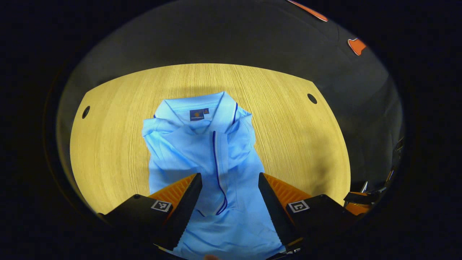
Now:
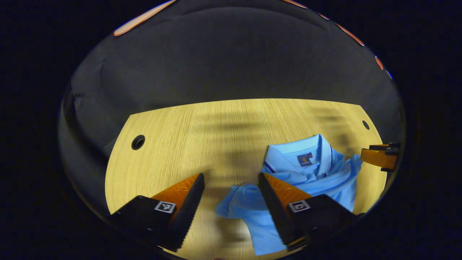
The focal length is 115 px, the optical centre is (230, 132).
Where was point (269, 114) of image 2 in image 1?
[181, 76]
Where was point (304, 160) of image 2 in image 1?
[196, 115]
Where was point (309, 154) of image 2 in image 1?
[205, 110]
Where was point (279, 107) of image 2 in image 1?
[197, 69]
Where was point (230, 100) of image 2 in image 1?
[155, 68]
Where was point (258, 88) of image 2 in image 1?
[176, 54]
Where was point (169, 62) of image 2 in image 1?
out of view
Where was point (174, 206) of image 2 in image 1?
on the gripper
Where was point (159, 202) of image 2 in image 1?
on the gripper
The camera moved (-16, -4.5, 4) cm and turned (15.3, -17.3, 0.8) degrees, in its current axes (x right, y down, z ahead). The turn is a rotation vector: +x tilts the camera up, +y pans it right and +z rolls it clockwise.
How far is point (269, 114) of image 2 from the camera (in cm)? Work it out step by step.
In image 1: (181, 76)
Lens distortion: too large to triangulate
Estimated depth ≈ 31.3 cm
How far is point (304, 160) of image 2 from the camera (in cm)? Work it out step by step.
In image 1: (196, 115)
Lens distortion: too large to triangulate
Estimated depth ≈ 20.7 cm
